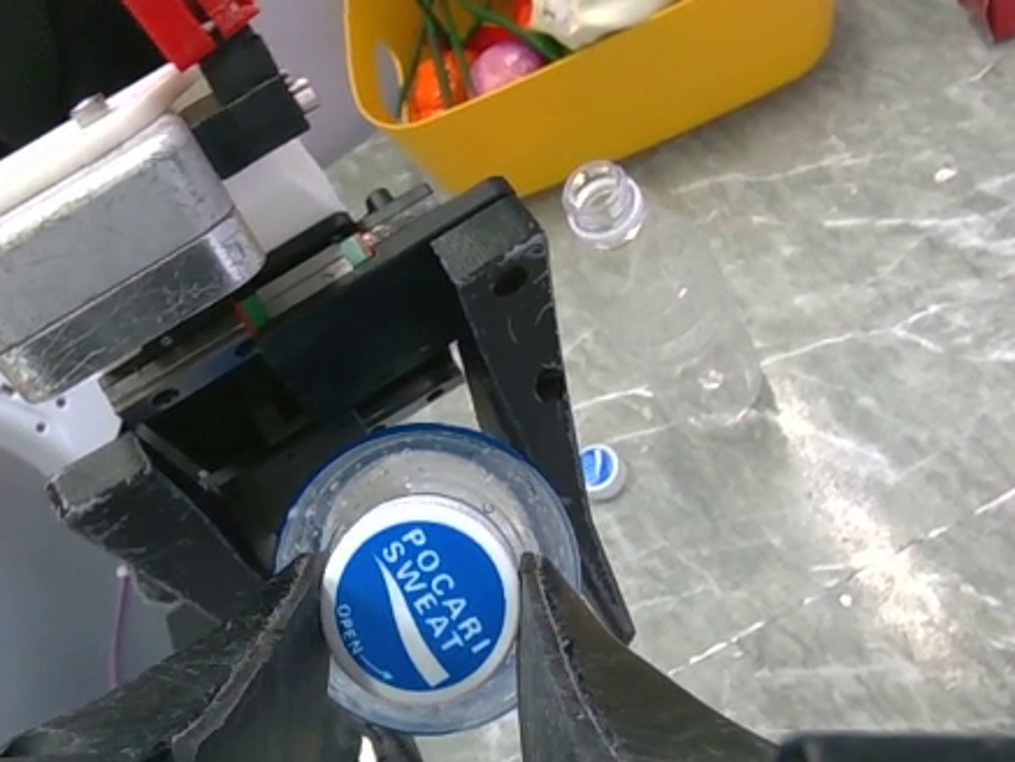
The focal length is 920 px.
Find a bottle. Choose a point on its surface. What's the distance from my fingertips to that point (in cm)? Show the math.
Where the fingertips would meet: at (420, 577), depth ≈ 14.9 cm
Bottle: at (672, 305), depth ≈ 41.1 cm
Forward = object depth - fingertip depth = 41.1 - 14.9 = 26.2 cm
Right of the fingertips ≈ 10.4 cm
Down from the fingertips ≈ -9.0 cm
Straight-line distance = √(forward² + right² + down²) = √(26.2² + 10.4² + (-9.0)²) = 29.6 cm
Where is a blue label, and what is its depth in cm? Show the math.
Pixel: (419, 602)
Opposite edges: (361, 546), (481, 666)
Apparent size = √((481 - 361)² + (666 - 546)²) = 170 px
Physical size ≈ 2.4 cm
Distance from the camera = focal length · physical size / apparent size = 920 · 2.4 / 170 = 13.0 cm
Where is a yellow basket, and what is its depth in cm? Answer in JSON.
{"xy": [753, 29], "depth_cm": 53.0}
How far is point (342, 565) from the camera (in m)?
0.13
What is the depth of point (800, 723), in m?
0.46
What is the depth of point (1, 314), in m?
0.13
